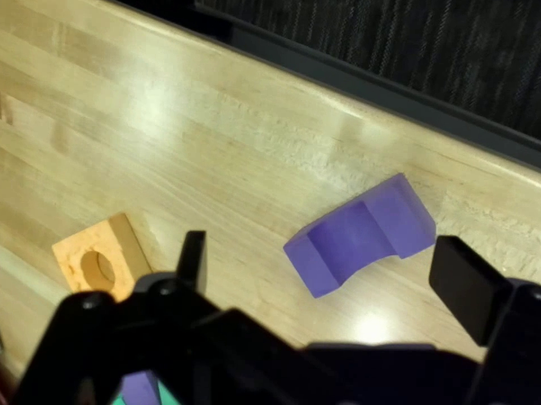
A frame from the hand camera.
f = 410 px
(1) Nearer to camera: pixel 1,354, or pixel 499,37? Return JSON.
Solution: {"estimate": "pixel 1,354"}
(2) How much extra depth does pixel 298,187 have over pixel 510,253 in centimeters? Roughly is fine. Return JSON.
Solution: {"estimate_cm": 4}
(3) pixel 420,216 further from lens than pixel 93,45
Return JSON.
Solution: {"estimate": false}
